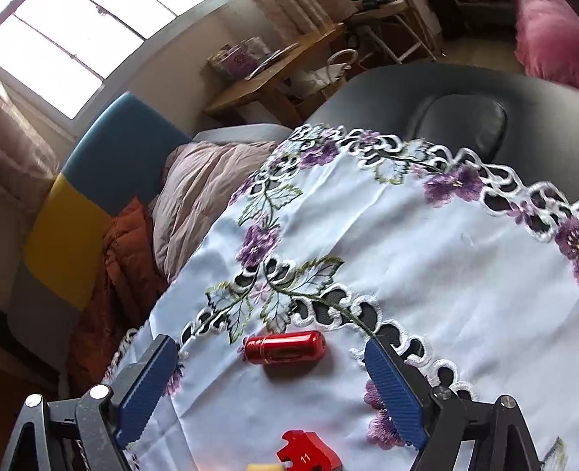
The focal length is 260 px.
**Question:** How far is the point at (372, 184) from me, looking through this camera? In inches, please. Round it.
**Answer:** about 10 in

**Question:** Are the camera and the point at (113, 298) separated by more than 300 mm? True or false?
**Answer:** true

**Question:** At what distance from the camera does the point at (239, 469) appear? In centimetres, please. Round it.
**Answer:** about 15 cm

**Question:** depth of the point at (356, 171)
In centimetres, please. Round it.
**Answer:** about 28 cm

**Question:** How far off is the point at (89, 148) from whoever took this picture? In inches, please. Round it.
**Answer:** about 25 in

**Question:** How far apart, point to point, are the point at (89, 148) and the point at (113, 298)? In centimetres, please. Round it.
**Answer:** about 52 cm

